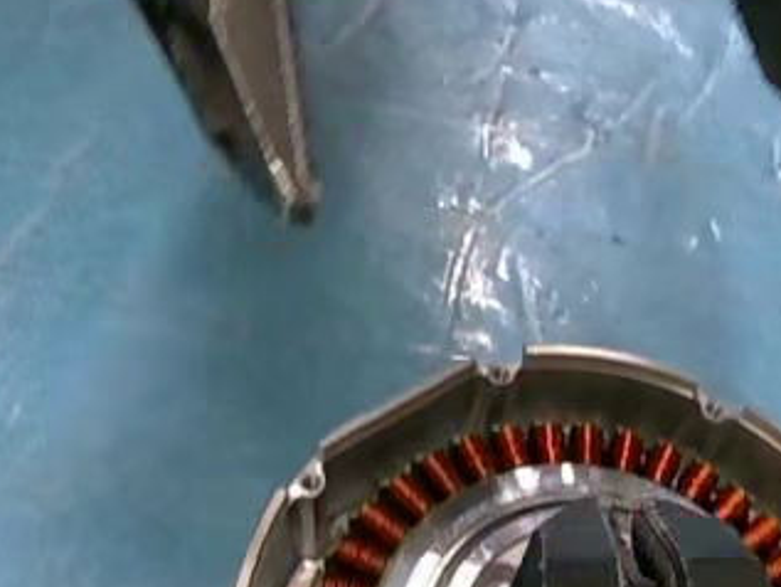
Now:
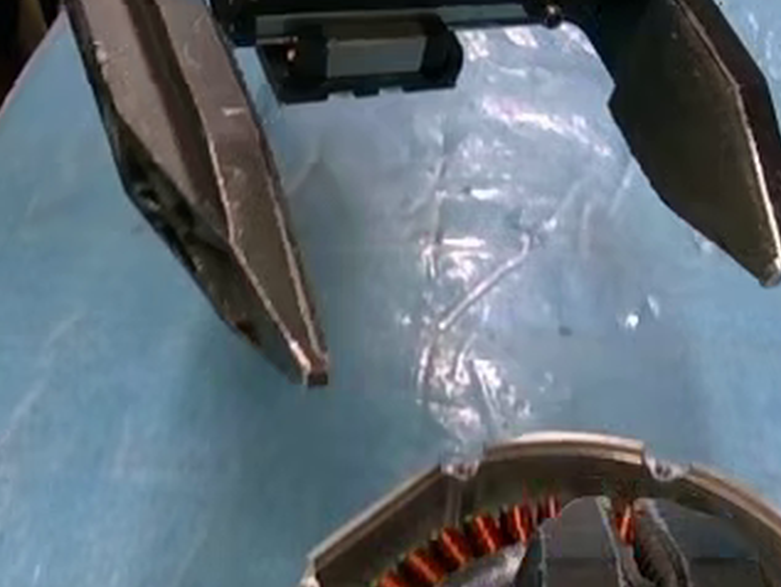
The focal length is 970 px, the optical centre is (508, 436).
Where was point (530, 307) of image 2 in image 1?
[585, 208]
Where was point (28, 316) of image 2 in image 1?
[41, 131]
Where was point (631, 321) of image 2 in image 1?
[691, 243]
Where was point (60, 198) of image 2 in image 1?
[91, 6]
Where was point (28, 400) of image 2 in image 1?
[30, 223]
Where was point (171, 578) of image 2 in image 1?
[161, 439]
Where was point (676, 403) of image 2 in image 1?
[724, 337]
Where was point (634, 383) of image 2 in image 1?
[682, 308]
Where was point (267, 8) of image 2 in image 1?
out of view
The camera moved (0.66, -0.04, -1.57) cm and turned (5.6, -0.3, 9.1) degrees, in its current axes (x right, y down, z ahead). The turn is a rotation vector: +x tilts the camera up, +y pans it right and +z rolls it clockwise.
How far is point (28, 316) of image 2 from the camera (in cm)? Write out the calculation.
Match in image 1: (41, 131)
Lens distortion: small
Corrected for the turn = (41, 131) rotated by (-5.6, 0.3, -9.1) degrees = (23, 307)
Shift in y = 307 - 316 = -9 px, too small to triangulate
Depth by eye ≈ 23.3 cm
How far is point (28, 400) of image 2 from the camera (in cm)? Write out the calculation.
Match in image 1: (30, 223)
Lens distortion: small
Corrected for the turn = (30, 223) rotated by (-5.6, 0.3, -9.1) degrees = (22, 397)
Shift in x = 22 - 28 = -6 px, too small to triangulate
Depth by eye ≈ 21.5 cm
